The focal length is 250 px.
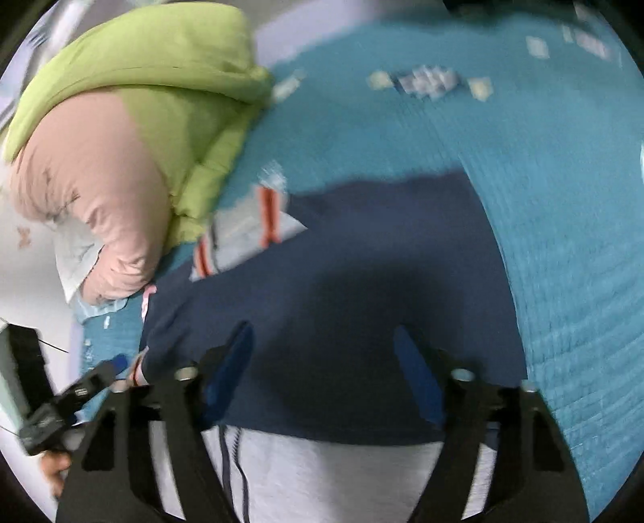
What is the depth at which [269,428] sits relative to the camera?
6.78 inches

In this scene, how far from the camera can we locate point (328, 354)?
180 mm

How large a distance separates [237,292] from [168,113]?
25.8 centimetres

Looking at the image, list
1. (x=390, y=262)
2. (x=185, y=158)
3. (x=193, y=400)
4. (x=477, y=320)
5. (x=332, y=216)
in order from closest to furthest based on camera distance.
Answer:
(x=193, y=400) < (x=477, y=320) < (x=390, y=262) < (x=332, y=216) < (x=185, y=158)

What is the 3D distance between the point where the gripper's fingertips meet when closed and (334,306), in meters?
0.066

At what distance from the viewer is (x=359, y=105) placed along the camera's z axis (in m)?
0.309

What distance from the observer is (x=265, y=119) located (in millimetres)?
432

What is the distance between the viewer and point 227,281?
0.864 ft

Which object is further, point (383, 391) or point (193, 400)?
point (383, 391)

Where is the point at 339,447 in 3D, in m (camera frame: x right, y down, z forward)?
(0.013, 0.141, 0.151)

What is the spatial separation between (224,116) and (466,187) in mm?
349

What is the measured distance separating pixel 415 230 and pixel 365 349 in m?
0.101

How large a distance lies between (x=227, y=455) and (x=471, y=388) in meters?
0.248

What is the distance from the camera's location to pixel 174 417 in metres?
0.053

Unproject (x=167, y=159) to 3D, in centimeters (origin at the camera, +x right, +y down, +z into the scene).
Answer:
(-20.8, -13.8, 26.7)

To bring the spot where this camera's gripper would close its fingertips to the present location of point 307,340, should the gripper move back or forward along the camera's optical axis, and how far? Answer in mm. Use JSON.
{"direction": "forward", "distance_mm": 63}

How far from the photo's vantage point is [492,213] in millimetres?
170

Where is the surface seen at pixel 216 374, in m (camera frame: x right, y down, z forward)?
(-0.037, 0.039, 0.075)

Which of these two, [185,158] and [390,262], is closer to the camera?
[390,262]

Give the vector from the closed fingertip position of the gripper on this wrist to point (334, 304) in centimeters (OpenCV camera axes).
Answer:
(0.8, -0.3, 6.6)

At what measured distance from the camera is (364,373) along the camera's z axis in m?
0.162

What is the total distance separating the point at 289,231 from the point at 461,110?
0.252 m

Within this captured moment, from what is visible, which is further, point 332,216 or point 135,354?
point 135,354

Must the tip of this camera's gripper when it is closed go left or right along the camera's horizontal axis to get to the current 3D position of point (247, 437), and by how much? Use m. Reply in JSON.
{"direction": "left", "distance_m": 0.074}

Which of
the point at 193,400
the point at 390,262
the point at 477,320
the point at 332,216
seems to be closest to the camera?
the point at 193,400

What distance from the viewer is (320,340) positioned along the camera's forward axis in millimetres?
188

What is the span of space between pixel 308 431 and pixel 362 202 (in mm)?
207
